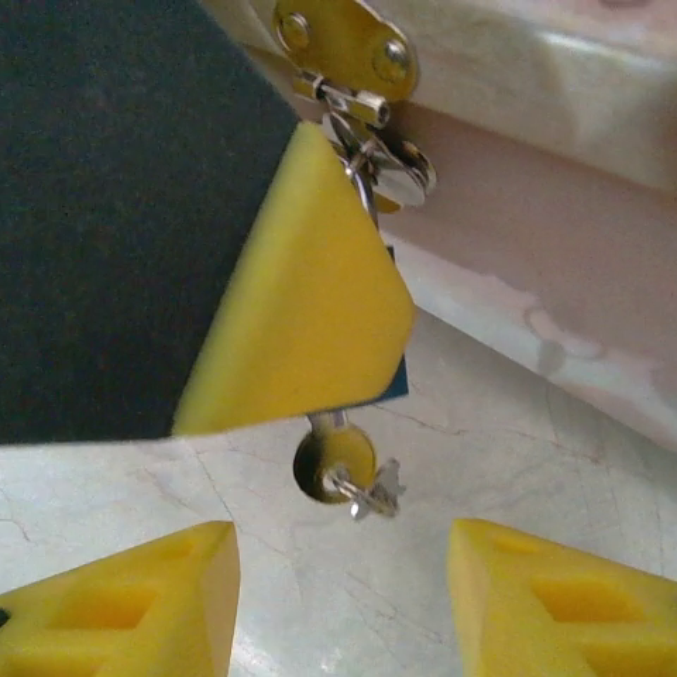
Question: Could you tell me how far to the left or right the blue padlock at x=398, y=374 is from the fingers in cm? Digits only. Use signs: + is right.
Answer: +0.9

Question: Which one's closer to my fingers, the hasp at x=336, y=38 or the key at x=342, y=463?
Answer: key

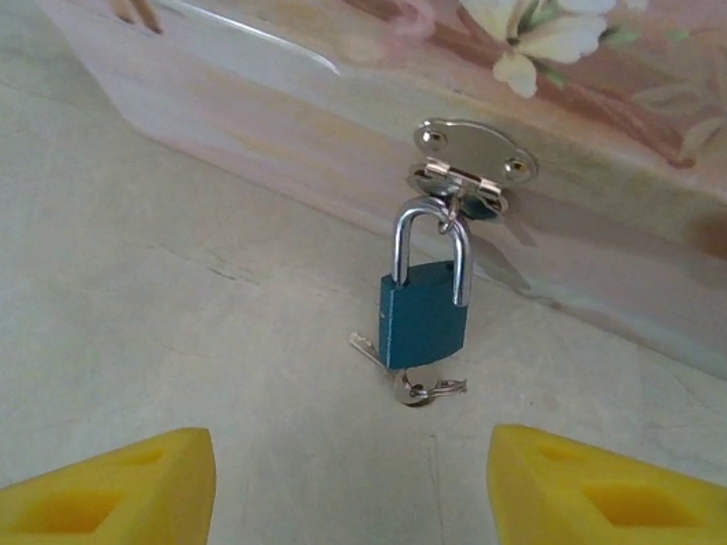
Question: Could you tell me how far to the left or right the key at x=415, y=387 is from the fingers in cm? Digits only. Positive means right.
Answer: +2.0

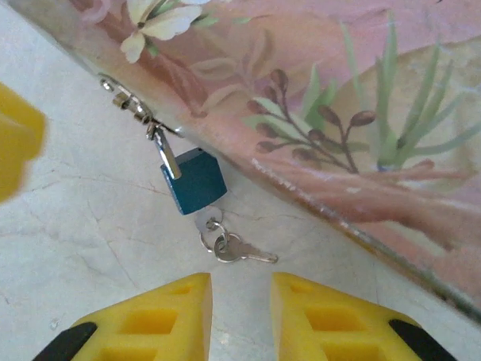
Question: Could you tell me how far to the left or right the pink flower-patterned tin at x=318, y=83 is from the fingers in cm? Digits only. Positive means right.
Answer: +1.7

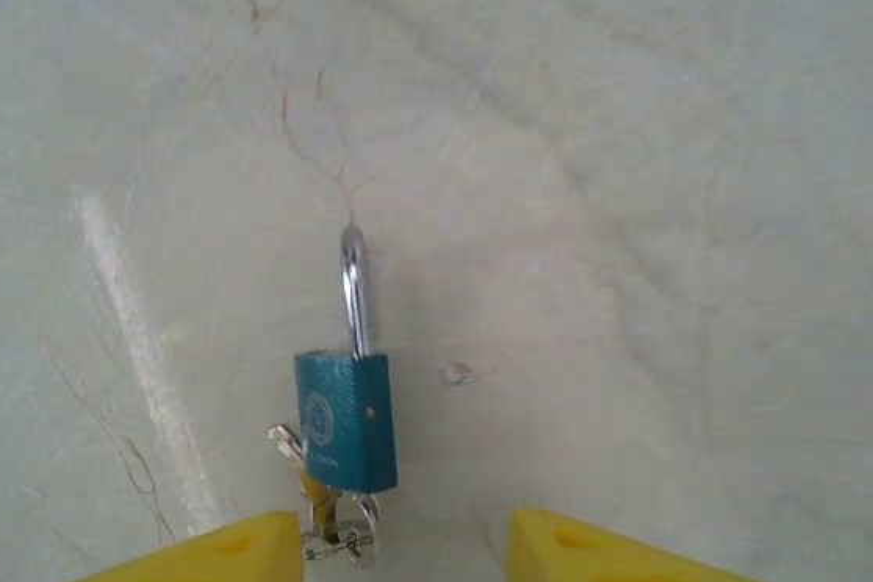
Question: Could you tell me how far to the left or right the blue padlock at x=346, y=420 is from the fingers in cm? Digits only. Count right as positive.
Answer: -1.0

